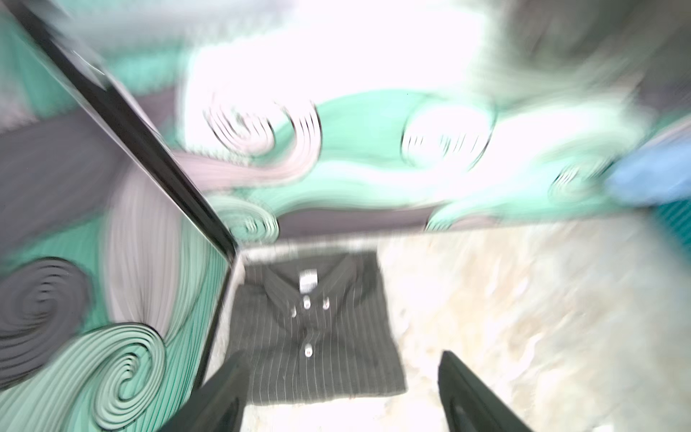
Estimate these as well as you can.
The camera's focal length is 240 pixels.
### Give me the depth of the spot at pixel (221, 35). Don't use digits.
Twenty-eight centimetres

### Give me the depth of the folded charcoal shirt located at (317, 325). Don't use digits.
Forty-one centimetres

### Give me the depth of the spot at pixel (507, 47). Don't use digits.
Thirty centimetres

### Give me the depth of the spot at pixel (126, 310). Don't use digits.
Thirty-three centimetres

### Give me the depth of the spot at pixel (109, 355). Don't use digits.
Thirty-one centimetres

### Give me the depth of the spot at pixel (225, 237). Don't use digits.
Fifty-four centimetres

